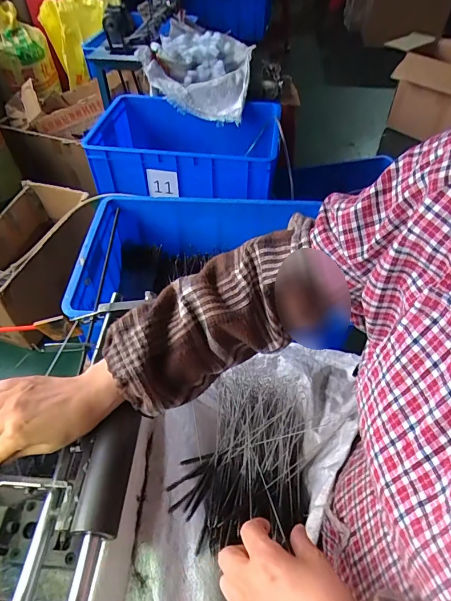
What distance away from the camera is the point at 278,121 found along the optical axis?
1343mm

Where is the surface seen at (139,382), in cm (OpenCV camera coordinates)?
(-8.7, 8.3, 39.9)

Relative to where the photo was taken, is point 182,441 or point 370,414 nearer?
point 370,414

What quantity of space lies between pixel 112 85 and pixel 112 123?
0.45 meters

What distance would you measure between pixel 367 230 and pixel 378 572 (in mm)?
301

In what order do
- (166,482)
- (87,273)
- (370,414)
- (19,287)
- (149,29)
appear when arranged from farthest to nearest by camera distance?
(149,29) > (19,287) > (87,273) > (166,482) > (370,414)

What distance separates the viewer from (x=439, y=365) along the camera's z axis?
0.27 metres

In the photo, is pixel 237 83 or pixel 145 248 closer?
pixel 145 248

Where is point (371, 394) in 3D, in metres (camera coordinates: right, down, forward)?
(0.114, 0.074, 0.310)

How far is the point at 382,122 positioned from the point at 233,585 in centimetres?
254.3

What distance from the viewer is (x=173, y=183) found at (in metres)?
1.28

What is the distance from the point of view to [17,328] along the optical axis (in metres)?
1.08

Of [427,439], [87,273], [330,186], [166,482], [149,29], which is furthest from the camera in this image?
[330,186]

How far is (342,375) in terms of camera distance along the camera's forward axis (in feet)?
2.03

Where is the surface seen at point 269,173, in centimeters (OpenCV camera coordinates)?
(13.0, -38.0, 118.1)

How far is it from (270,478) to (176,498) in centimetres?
11.6

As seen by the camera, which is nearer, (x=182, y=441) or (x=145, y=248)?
(x=182, y=441)

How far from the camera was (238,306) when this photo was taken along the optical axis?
426mm

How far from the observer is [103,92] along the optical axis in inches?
68.36

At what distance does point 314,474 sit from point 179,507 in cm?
17.6

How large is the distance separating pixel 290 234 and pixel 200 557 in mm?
370

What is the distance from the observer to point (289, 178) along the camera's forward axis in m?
1.36

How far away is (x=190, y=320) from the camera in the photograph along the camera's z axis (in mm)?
427
